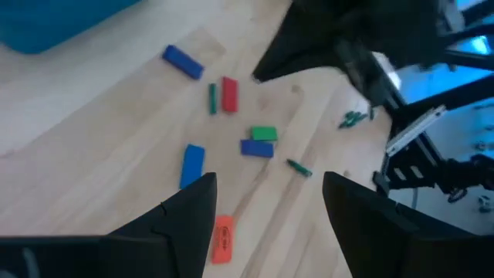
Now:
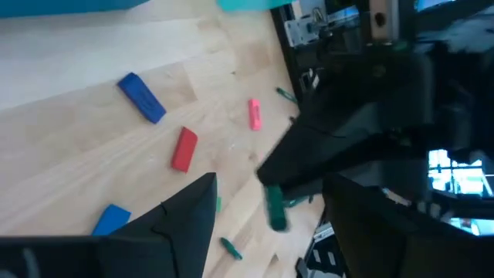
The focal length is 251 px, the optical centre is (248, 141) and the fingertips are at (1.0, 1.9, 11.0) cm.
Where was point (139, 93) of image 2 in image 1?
[181, 59]
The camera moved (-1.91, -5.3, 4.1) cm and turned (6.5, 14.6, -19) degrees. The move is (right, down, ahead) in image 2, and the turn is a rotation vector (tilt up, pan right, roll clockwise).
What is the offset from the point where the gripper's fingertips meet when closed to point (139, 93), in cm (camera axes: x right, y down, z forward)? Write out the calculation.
Match in image 1: (181, 59)
Lens distortion: small
Corrected for the turn = (181, 59) rotated by (-6.5, -14.6, 19) degrees = (140, 54)
Shift in y = 54 - 93 = -39 px
Pixels from centre = 54 - 141 = -87 px
Depth = (focal length × move down - pixels from centre × move ahead) / shift = (251 × (-5.3) - (-87) × 4.1) / (-39) = (-1330.3 - (-356.7)) / (-39) = -973.6 / (-39) = 25.0 cm
Right of the camera ≈ -11.0 cm
Down from the camera ≈ -4.8 cm
Offset = (right, down, depth) - fingertips = (-11.0, -4.8, 25.0) - (1.0, 1.9, 11.0) = (-12.0, -6.7, 14.0) cm
Between the fingers? no
